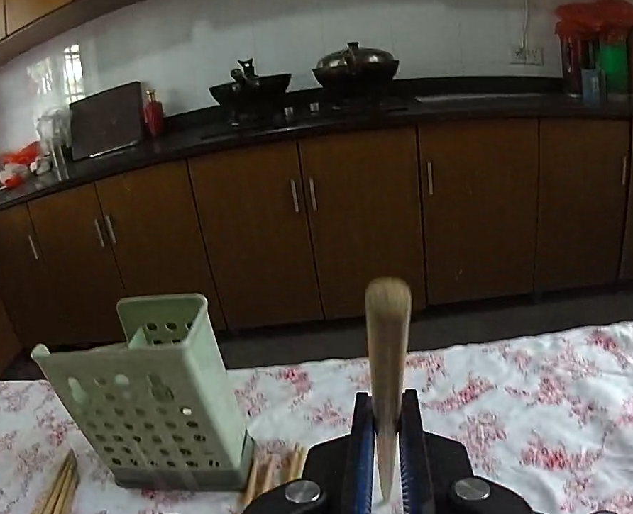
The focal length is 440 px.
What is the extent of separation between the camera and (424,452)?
86mm

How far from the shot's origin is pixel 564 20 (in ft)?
4.899

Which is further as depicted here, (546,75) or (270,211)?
(546,75)

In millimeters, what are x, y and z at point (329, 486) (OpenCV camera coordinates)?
(1, 46, 80)

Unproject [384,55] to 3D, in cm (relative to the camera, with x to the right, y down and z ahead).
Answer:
(21.9, -72.2, 143.5)

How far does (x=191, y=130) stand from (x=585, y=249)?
1.638m

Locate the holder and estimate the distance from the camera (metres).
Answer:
(154, 395), 0.262 metres

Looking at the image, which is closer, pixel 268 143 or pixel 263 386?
pixel 263 386

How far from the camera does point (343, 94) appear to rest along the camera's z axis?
1.521m

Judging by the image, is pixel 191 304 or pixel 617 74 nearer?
pixel 191 304

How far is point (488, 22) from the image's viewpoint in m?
1.623

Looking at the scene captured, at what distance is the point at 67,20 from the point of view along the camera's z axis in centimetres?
156.1

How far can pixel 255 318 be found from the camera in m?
1.611

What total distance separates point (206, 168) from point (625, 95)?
170.6 centimetres

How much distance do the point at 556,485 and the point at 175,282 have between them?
1.492 meters

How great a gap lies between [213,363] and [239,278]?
128.1 centimetres

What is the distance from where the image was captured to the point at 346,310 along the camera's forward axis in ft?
5.173

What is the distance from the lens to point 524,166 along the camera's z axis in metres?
1.322
